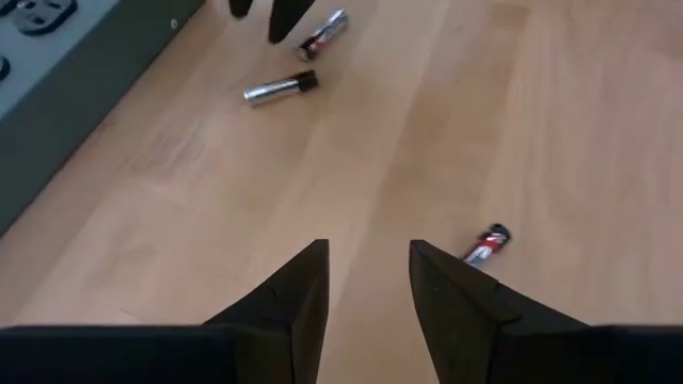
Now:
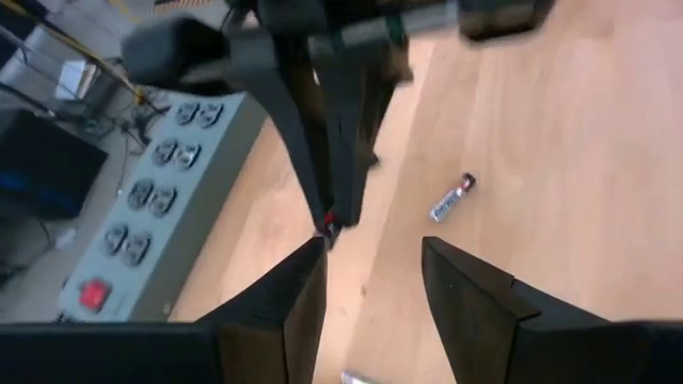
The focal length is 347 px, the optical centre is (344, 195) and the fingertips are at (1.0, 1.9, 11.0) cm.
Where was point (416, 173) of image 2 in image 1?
[409, 201]
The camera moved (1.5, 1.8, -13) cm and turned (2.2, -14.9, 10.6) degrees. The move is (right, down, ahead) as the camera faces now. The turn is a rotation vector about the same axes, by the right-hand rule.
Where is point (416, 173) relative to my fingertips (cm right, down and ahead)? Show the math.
In image 1: (409, 201)
Lens distortion: small
Without the rotation = (409, 201) rotated by (-2.2, 14.9, -10.6) degrees = (510, 193)
Parallax in x = 510 − 416 = 94 px
Pixels from centre = 510 − 344 = 166 px
Depth = (focal length × move right − pixels from centre × move ahead) / parallax = (347 × 1.5 − 166 × (-13)) / 94 = (520.5 − (-2158)) / 94 = 2678.5 / 94 = 28.5 cm
Right of the camera = (x − centre x) × depth / focal length = (416 − 344) × 28.5 / 347 = 5.9 cm
Down from the camera = (y − centre y) × depth / focal length = (173 − 195) × 28.5 / 347 = -1.8 cm
Offset = (right, down, depth) − fingertips = (5.9, -1.8, 28.5) − (1.0, 1.9, 11.0) = (4.9, -3.7, 17.5) cm
Between the fingers? no
